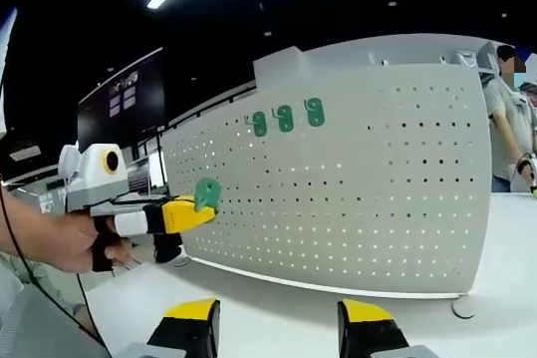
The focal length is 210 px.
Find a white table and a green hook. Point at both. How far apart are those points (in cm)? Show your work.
White table: at (273, 307), depth ≈ 34.8 cm
Green hook: at (207, 193), depth ≈ 19.1 cm
Offset in the image plane ≈ 20.6 cm
Depth offset = 34.8 - 19.1 = 15.7 cm
Straight-line distance = √(offset in the image plane² + depth offset²) = √(20.6² + 15.7²) = 25.9 cm
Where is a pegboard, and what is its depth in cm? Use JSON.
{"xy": [363, 186], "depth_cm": 29.1}
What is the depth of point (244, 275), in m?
0.470
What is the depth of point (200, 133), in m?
0.431
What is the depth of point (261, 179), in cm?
38.0
